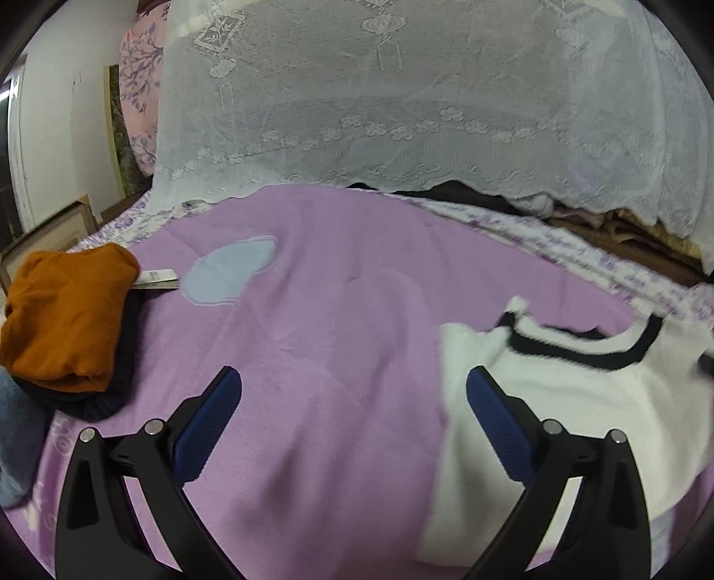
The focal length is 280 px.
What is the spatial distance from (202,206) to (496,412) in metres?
0.74

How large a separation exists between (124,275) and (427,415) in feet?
1.15

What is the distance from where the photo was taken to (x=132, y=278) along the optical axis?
260 mm

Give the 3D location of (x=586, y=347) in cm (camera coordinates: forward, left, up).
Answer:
(22.2, -26.3, -6.2)

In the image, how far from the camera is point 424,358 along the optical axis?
235 mm

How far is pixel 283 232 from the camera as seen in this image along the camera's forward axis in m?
0.43

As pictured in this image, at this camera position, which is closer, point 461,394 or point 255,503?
point 255,503

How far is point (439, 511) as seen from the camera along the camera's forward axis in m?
0.12

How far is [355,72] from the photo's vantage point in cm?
47.4

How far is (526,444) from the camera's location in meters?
0.06

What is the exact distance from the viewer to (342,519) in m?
0.12

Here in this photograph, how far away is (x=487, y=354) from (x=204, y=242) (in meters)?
0.46

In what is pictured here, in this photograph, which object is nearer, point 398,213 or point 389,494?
point 389,494

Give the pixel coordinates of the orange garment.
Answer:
(67, 312)

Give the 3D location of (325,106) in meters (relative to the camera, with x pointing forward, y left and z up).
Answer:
(0.540, 0.065, 0.439)

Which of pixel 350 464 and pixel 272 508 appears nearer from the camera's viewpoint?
pixel 272 508

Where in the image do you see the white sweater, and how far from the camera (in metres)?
[570, 401], 0.167 metres

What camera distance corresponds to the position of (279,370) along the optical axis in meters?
0.22

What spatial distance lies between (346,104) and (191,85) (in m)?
0.50

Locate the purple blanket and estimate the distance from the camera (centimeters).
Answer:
[321, 338], 25.2 centimeters
